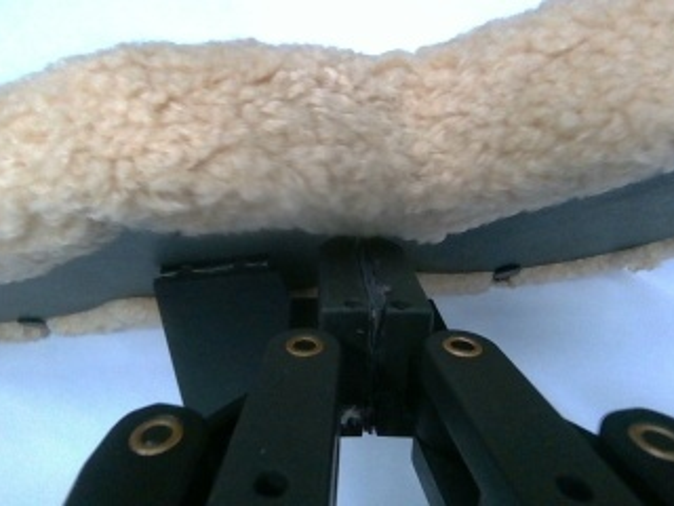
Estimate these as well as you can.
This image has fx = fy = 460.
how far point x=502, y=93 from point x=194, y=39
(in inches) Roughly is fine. It comes to 10 in.
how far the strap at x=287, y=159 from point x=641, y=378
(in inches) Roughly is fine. It comes to 6 in.
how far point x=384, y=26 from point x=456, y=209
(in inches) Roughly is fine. It comes to 9 in.
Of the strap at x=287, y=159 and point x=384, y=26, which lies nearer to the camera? The strap at x=287, y=159, it seems.
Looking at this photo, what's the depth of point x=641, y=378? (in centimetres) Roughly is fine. Maybe 17 cm.
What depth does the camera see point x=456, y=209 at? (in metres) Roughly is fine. Somewhere near 0.09 m.
